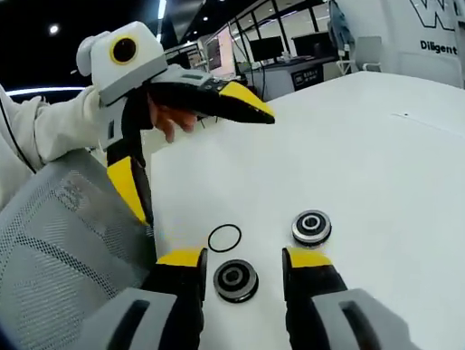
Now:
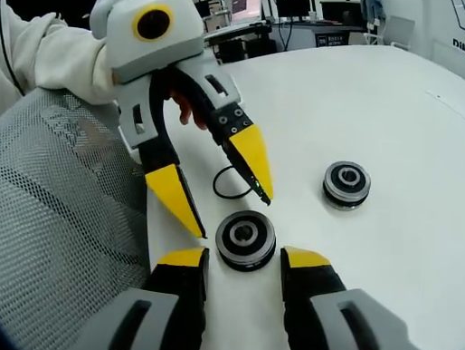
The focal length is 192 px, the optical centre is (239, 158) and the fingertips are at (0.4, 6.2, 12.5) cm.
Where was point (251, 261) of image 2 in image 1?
[239, 294]
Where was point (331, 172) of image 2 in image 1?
[297, 222]
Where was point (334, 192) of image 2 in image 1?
[300, 238]
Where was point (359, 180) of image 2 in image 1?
[320, 224]
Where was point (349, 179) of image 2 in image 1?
[312, 225]
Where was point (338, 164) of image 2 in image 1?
[302, 214]
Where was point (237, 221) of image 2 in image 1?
[227, 268]
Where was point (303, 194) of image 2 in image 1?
[278, 241]
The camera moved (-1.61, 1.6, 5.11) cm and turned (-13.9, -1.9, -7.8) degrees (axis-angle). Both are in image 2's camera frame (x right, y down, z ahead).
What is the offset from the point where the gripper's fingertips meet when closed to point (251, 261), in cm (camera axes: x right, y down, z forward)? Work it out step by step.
In image 1: (239, 294)
Lens distortion: too large to triangulate
Estimated depth ≈ 10.9 cm
Right of the camera ≈ 0.8 cm
Down from the camera ≈ 6.5 cm
Offset = (right, down, depth) − fingertips = (0.8, 6.5, 10.9) − (0.4, 6.2, 12.5) = (0.4, 0.3, -1.6) cm
Between the fingers? yes
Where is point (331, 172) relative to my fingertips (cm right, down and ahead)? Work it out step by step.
In image 1: (297, 222)
Lens distortion: too large to triangulate
Estimated depth ≈ 14.7 cm
Right of the camera ≈ 7.7 cm
Down from the camera ≈ 1.2 cm
Offset = (right, down, depth) − fingertips = (7.7, 1.2, 14.7) − (0.4, 6.2, 12.5) = (7.3, -5.0, 2.2) cm
Between the fingers? no
